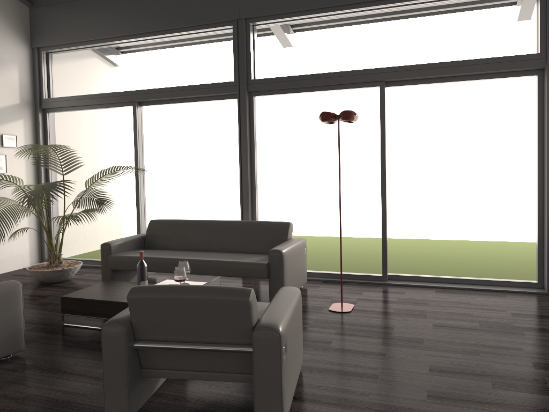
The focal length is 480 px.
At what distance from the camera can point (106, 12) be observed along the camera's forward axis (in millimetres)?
6245

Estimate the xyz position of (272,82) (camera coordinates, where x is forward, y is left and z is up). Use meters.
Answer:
(5.56, 0.02, 1.23)

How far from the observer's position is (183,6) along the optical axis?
231 inches

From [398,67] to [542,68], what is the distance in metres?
1.38

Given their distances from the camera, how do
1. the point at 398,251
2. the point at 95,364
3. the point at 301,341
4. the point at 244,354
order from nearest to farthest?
the point at 244,354 → the point at 301,341 → the point at 95,364 → the point at 398,251

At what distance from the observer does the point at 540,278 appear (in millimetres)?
4813

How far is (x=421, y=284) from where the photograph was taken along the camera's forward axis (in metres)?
5.08

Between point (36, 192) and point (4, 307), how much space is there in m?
2.03

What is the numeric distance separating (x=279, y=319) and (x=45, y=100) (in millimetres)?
5730

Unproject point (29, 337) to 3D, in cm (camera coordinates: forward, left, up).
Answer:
(378, 195, -119)

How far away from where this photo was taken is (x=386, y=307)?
14.3 feet

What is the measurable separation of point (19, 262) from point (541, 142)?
6569 millimetres

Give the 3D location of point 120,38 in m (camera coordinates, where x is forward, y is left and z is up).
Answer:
(6.24, 2.02, 1.96)

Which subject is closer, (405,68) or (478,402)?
(478,402)

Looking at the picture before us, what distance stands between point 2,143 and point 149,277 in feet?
8.83

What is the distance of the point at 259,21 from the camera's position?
5.58m

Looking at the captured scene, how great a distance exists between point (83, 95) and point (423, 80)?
174 inches

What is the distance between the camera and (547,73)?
457 centimetres

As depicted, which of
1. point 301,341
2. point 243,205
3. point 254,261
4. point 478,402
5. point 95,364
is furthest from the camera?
point 243,205

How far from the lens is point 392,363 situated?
3117mm

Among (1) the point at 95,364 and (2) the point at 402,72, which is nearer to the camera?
(1) the point at 95,364

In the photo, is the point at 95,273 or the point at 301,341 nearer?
the point at 301,341

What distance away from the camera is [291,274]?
15.2ft
